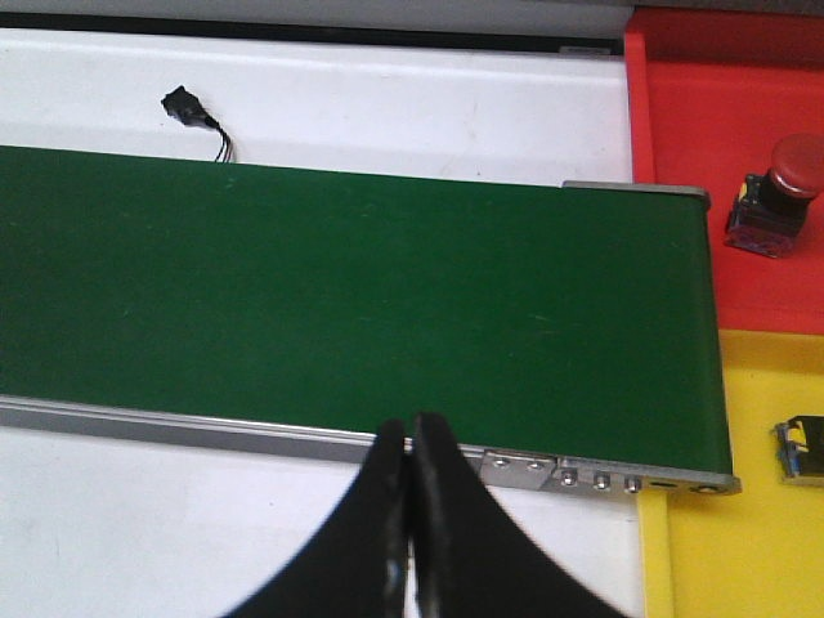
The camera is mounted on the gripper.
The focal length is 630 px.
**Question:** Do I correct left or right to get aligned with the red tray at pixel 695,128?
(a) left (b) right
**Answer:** (b) right

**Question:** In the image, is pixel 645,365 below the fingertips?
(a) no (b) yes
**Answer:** (a) no

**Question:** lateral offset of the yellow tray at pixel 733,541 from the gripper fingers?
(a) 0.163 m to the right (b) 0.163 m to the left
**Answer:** (a) 0.163 m to the right

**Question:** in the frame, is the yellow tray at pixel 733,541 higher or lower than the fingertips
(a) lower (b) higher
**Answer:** (a) lower

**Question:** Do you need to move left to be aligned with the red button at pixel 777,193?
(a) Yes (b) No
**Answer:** (b) No

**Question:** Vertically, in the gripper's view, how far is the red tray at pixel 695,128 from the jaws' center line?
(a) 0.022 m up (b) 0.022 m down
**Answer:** (a) 0.022 m up

